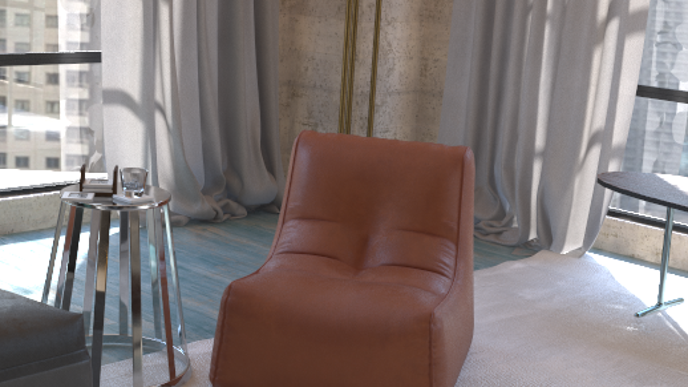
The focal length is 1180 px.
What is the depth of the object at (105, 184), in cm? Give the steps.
Edges: (69, 186), (156, 193)
Real span ≈ 28.2 cm
Apparent span = √((156 − 69)² + (193 − 186)²) = 87 px
Depth = focal length × real span ÷ apparent span = 1180 × 28.2 ÷ 87 = 382.5 cm
